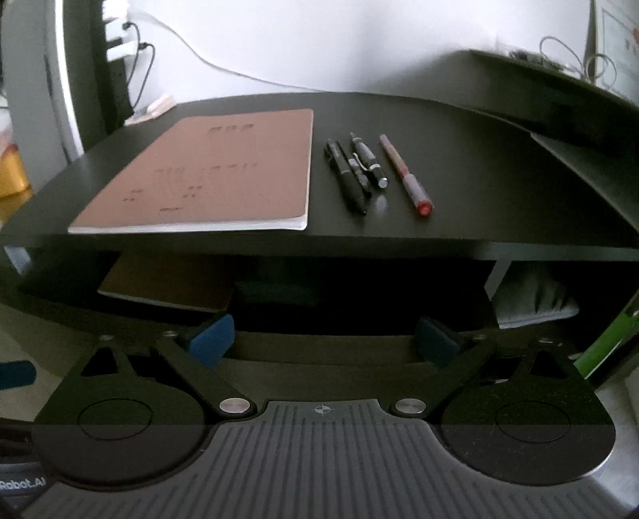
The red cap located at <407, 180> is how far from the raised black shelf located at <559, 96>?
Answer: About 0.476 m
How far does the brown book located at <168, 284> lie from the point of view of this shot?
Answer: About 0.307 m
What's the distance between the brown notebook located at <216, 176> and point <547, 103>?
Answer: About 0.727 m
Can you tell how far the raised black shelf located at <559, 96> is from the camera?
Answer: About 0.380 m
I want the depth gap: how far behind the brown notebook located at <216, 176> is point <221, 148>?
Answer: About 0.047 m
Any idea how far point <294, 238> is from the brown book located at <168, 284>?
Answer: About 0.203 m
